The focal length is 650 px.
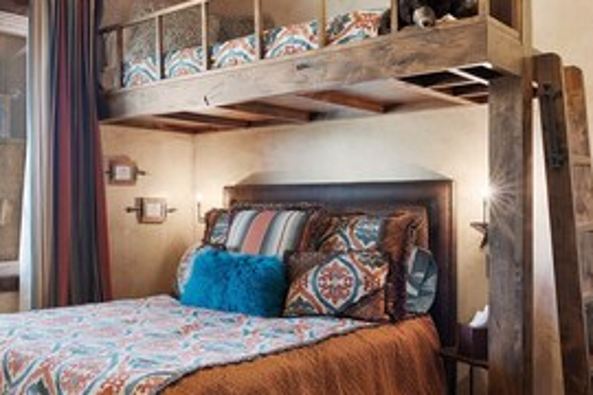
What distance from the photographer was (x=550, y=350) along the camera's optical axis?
11.1ft

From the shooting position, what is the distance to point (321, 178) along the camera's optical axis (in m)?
4.15

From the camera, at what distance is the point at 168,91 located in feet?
12.0

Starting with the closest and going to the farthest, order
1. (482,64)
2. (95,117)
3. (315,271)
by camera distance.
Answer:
(482,64) < (315,271) < (95,117)

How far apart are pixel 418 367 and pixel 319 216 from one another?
1032 millimetres

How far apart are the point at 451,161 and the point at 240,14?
188 centimetres

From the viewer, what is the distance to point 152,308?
3.32m

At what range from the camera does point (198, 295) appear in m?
3.36

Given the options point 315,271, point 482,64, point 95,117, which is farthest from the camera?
point 95,117

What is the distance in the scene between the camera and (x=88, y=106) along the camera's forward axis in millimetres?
3928

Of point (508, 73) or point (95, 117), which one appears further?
point (95, 117)

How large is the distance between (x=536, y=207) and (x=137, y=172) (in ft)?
8.13

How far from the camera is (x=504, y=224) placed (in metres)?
2.90

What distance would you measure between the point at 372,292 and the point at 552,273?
0.92m

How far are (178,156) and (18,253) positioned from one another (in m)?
1.42

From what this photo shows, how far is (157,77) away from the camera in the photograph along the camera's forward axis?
3742 millimetres

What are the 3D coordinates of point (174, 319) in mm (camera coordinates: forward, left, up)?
(3019, 584, -578)

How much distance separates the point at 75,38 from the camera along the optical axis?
12.7ft

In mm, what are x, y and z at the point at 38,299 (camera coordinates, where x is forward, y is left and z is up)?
(3587, 1496, -592)

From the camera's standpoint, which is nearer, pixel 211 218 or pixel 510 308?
pixel 510 308

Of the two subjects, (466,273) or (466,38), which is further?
(466,273)

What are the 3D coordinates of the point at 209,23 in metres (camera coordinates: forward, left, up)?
(3.63, 0.50, 0.97)

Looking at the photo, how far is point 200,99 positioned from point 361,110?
977 mm
